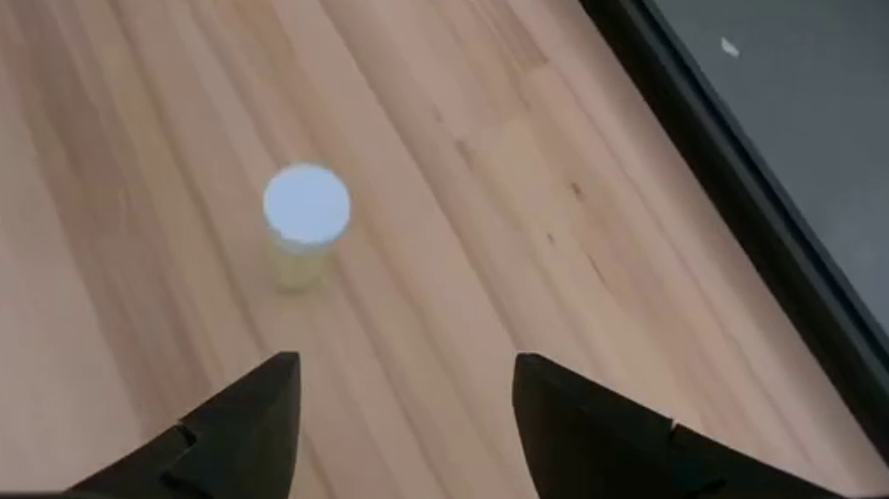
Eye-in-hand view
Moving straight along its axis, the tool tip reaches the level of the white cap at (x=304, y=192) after 8 centimetres.
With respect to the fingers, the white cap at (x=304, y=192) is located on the left.
